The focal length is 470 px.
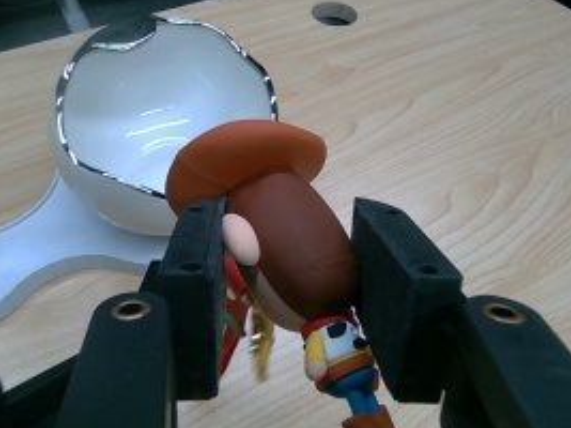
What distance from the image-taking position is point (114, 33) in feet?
0.810

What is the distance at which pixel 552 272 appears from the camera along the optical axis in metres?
0.329

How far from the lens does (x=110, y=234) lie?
0.291 metres

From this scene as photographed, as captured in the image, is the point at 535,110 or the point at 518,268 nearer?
the point at 518,268

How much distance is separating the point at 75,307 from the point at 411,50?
39.1cm

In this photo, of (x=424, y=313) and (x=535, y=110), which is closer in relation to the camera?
(x=424, y=313)

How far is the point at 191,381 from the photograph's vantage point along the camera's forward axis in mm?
77

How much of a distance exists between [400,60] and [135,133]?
27.9 cm

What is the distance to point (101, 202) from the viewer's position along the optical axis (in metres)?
0.242

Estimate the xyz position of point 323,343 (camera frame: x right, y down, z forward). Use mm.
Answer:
(7, 25, 89)

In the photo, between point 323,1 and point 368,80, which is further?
point 323,1

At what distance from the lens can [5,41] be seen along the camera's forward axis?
1.467 metres

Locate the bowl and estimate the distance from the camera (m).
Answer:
[157,114], 0.316 m

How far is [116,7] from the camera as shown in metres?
1.653

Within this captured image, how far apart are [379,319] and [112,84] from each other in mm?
257

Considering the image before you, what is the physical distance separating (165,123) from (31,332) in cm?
16.0

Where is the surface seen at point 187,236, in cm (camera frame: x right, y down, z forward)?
(-1.8, 0.4, 8.5)

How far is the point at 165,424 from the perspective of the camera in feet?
0.161
